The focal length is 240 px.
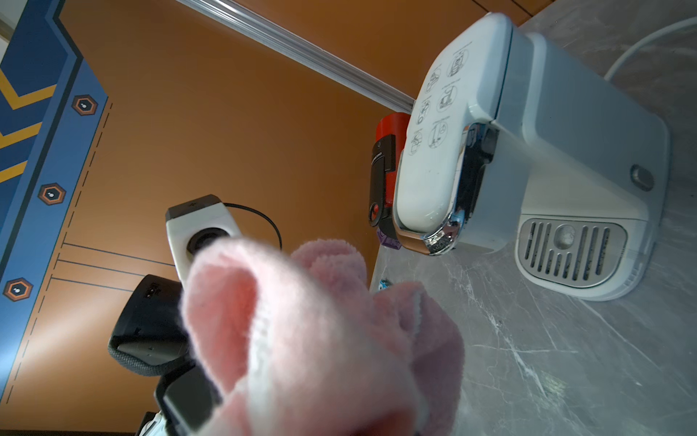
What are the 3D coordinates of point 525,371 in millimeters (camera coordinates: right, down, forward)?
(238, 190, 314)

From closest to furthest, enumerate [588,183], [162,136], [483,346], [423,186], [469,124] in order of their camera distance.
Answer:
[469,124]
[423,186]
[588,183]
[483,346]
[162,136]

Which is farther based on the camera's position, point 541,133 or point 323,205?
point 323,205

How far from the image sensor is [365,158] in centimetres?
79.9

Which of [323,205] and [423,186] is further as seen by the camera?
[323,205]

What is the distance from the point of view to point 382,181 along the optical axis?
16.43 inches

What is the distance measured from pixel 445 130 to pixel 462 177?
44 millimetres

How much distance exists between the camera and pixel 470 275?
427mm

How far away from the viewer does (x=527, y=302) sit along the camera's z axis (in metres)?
0.33

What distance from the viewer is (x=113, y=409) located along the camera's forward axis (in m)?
0.58

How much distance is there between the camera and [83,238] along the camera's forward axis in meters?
0.56

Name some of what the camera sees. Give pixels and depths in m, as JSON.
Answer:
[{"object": "white coffee machine", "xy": [528, 151], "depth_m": 0.205}]

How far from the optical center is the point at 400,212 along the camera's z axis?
244 mm

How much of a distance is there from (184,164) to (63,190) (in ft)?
0.79

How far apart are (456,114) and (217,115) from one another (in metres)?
0.65

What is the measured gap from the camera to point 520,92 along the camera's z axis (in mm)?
198

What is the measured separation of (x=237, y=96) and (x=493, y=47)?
0.65m

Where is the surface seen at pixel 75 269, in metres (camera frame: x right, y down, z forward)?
(-0.604, 0.120, 0.554)
